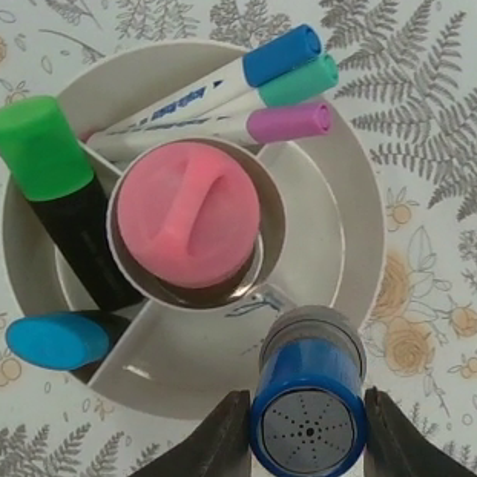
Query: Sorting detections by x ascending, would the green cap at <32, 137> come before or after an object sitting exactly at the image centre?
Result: before
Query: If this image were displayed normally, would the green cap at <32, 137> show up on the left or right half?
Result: left
